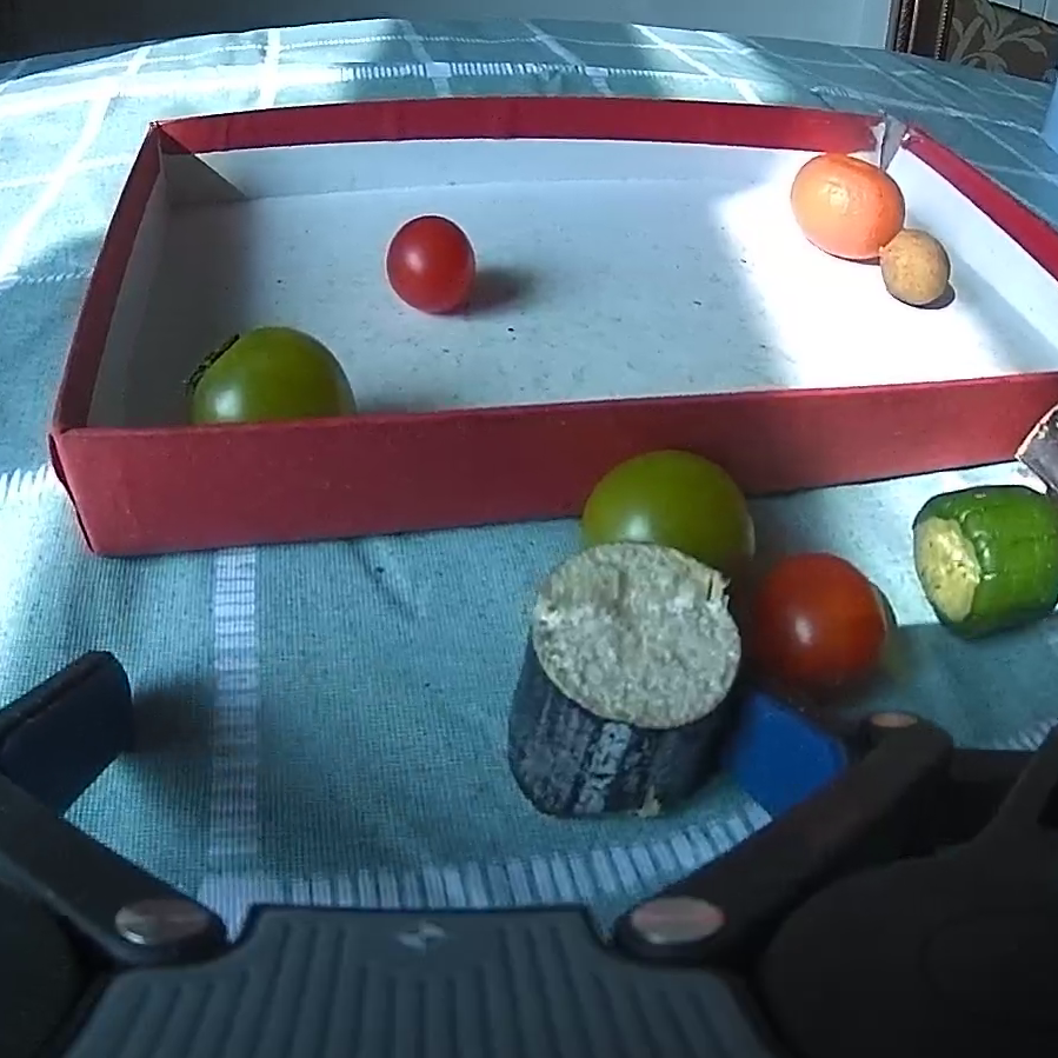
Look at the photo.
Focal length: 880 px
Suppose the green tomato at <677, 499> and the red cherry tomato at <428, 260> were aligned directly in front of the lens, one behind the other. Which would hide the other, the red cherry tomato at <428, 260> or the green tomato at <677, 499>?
the green tomato

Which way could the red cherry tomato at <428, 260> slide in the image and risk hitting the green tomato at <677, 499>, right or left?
right

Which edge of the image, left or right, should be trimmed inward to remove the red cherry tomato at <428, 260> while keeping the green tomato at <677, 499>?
left

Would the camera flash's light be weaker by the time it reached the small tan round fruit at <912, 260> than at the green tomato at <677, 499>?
yes

